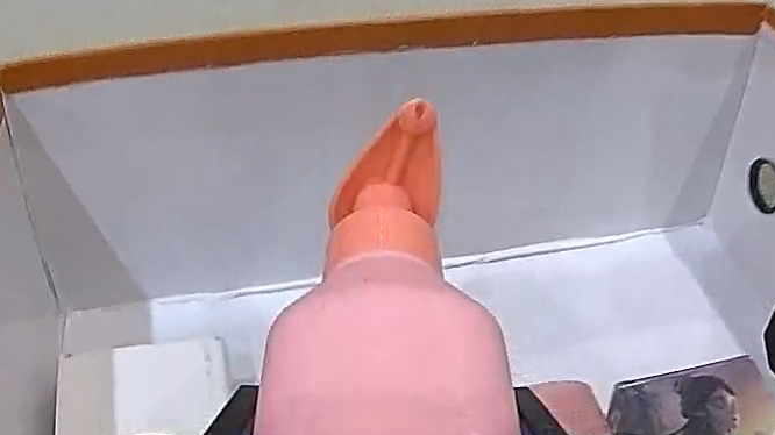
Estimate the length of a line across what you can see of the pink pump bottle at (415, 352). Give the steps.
Physical size: about 3.6 cm
Endpoints: (261, 373), (503, 341)
Size in pixels = sqrt((503 - 261)^2 + (373 - 341)^2) = 244 px
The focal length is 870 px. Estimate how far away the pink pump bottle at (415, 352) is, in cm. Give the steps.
Depth = focal length * physical size / size in pixels = 870 * 3.6 / 244 = 12.8 cm
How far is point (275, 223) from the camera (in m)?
0.335
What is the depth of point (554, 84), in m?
0.327
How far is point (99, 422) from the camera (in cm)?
25.2
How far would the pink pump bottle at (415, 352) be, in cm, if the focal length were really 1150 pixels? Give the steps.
Depth = focal length * physical size / size in pixels = 1150 * 3.6 / 244 = 17.0 cm
